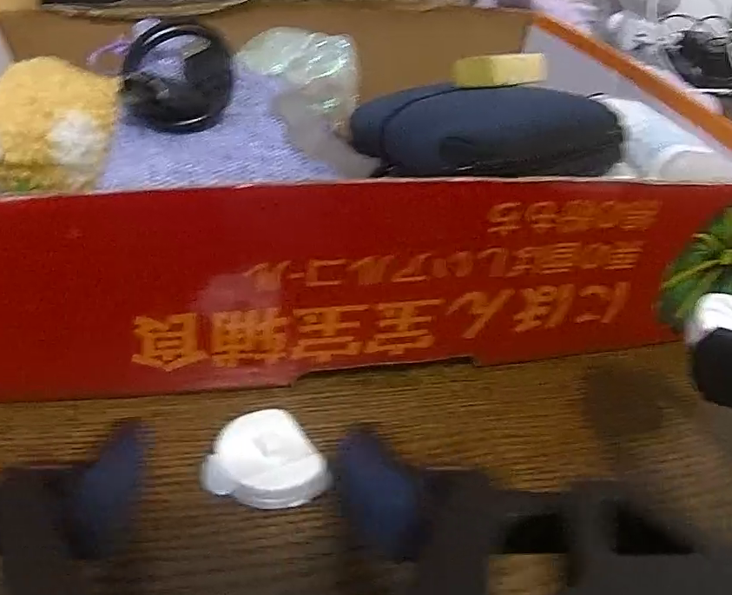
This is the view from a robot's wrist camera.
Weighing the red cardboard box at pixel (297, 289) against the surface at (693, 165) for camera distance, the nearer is the red cardboard box at pixel (297, 289).
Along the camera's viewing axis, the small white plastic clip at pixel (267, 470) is 156 millimetres out.
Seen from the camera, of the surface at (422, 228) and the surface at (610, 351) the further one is the surface at (610, 351).
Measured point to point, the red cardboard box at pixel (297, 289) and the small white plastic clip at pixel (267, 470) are 46 millimetres apart.
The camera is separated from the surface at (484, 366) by 209 millimetres.
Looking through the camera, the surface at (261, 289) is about 162 millimetres away.
